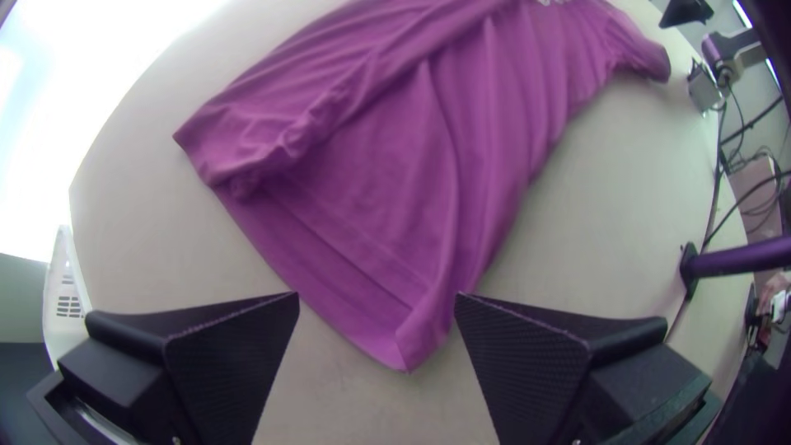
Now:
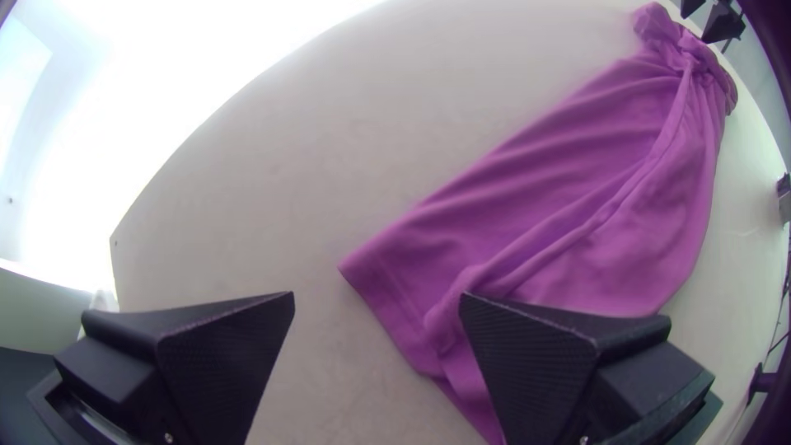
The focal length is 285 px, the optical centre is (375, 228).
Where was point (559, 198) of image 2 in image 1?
[305, 70]
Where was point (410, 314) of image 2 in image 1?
[206, 155]
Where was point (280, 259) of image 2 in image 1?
[155, 149]
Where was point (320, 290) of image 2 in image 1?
[169, 158]
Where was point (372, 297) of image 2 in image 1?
[189, 151]
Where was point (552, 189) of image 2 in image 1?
[300, 66]
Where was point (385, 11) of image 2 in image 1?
out of view
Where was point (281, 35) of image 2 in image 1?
[180, 24]
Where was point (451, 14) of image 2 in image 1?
out of view
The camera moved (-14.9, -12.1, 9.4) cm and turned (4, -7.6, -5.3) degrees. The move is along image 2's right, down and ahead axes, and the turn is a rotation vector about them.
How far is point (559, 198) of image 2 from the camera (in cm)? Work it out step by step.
In image 1: (305, 70)
Lens distortion: too large to triangulate
Depth ~ 16.6 cm
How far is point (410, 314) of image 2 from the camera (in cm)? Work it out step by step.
In image 1: (206, 155)
Lens distortion: too large to triangulate
Depth ~ 16.9 cm
